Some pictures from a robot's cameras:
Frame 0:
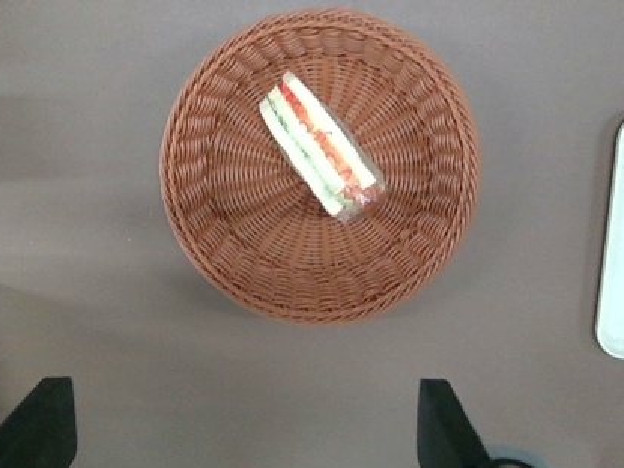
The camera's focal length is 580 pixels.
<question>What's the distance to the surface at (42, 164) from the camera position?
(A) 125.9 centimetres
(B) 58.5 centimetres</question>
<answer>B</answer>
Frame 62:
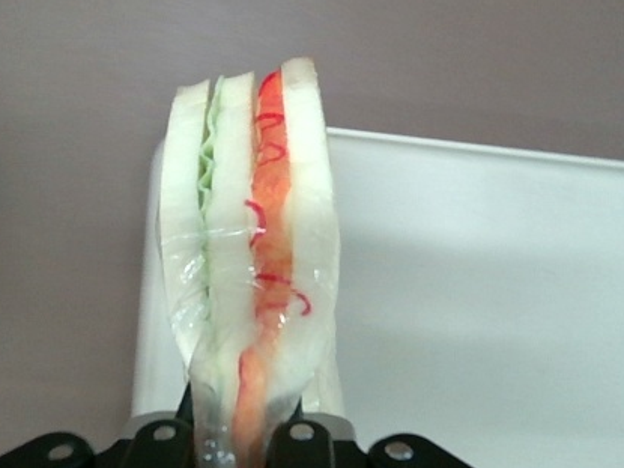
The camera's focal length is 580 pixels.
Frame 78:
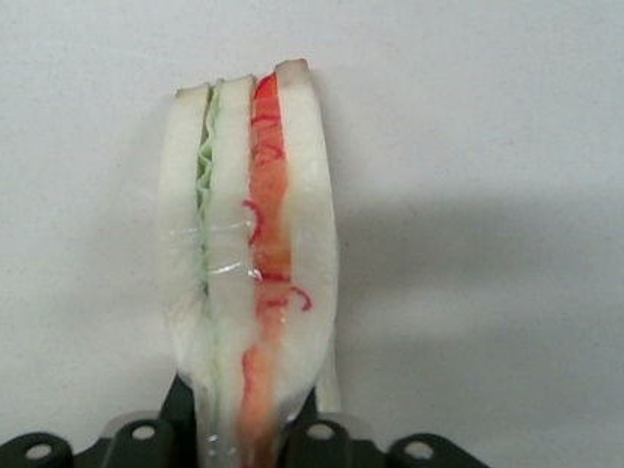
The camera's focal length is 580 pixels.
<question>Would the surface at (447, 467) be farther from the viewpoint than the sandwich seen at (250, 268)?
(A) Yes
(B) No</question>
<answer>B</answer>
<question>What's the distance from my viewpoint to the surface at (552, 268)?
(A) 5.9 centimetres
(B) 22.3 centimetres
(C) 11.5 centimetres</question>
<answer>B</answer>
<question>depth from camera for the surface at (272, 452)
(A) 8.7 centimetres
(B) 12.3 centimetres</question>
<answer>B</answer>
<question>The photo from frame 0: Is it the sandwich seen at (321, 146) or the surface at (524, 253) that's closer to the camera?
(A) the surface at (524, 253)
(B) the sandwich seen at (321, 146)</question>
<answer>B</answer>
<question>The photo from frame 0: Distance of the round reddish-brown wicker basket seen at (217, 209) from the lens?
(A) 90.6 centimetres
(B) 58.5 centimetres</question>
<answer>B</answer>
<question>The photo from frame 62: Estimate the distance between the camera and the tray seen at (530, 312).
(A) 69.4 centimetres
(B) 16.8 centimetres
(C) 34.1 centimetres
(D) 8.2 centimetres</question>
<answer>C</answer>
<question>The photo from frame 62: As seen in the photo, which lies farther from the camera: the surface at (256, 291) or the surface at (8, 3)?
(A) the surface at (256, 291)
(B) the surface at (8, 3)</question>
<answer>B</answer>
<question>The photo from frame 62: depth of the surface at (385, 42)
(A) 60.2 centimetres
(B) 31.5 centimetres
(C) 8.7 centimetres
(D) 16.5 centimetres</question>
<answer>B</answer>
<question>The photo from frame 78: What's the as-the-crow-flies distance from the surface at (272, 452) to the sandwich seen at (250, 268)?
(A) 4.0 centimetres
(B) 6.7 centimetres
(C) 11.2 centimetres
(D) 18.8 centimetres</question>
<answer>A</answer>
